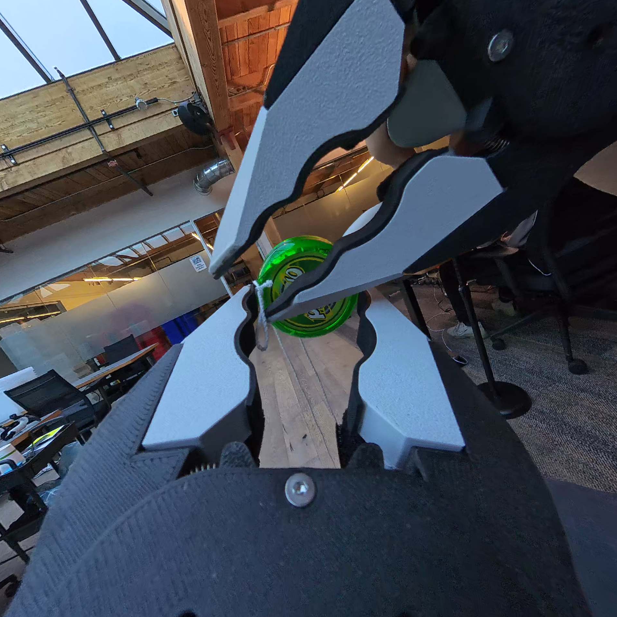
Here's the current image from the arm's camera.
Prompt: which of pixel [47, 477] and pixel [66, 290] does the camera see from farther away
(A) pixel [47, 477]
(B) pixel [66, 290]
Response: (B)

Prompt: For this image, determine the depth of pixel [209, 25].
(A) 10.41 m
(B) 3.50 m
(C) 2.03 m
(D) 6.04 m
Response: (C)

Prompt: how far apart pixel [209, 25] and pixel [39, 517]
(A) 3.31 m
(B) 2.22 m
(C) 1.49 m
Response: (A)

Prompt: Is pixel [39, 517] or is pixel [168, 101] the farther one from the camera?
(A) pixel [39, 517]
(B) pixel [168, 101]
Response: (B)

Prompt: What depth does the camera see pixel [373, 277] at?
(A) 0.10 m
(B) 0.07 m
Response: (A)

